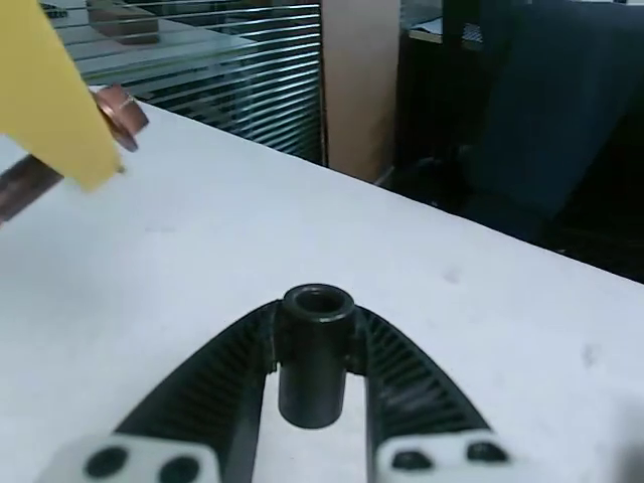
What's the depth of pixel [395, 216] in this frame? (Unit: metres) about 0.434 metres
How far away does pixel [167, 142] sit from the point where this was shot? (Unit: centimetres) about 52.7 centimetres
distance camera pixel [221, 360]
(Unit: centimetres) about 10.3 centimetres
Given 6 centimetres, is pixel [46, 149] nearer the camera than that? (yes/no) no
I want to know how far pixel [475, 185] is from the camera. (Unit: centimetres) about 46.6 centimetres
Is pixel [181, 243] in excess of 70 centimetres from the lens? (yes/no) no
